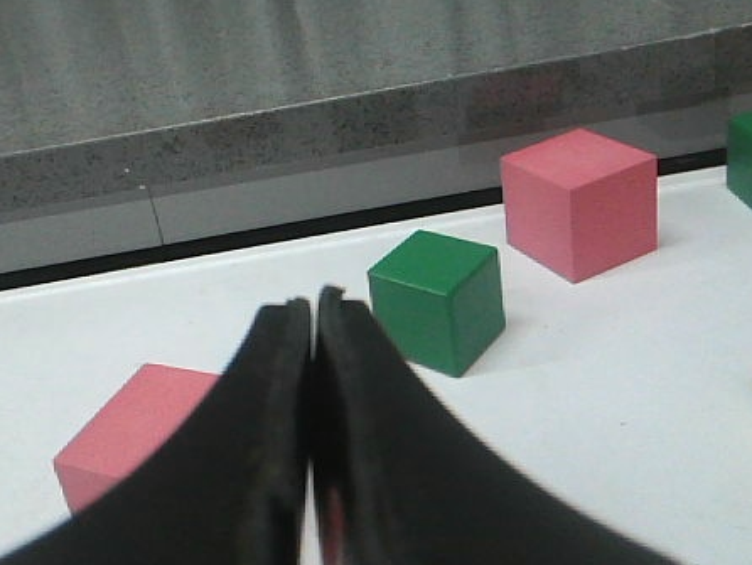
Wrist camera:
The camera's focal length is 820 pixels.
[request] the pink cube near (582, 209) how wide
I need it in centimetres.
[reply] 8.2 centimetres
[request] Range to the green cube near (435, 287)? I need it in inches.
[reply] 15.5 inches
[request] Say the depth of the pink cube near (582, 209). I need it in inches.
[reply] 17.5 inches
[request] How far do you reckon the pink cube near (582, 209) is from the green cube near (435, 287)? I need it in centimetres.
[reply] 10.5 centimetres
